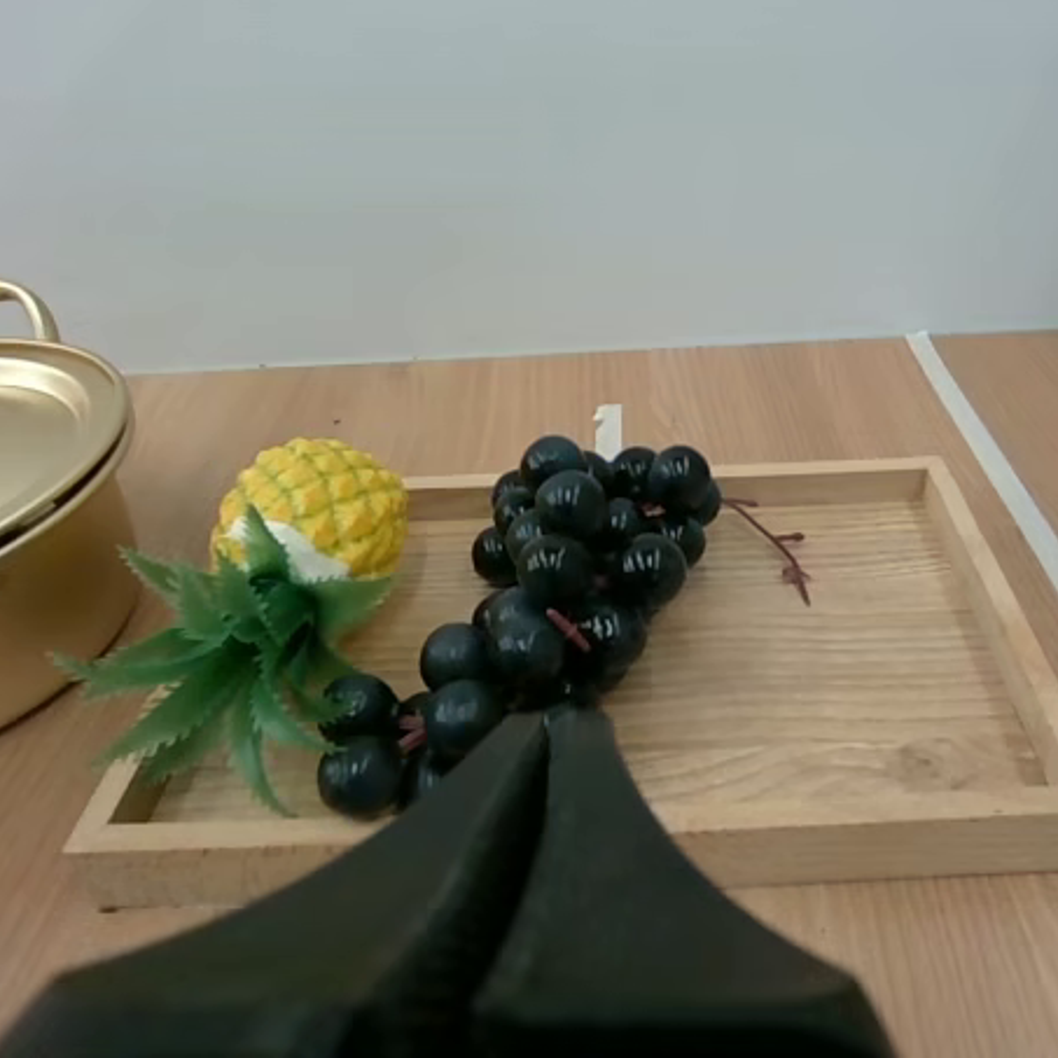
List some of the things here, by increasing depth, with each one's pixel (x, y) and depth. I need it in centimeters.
black grape bunch: [580, 550]; 25.2 cm
yellow toy pineapple: [307, 543]; 26.1 cm

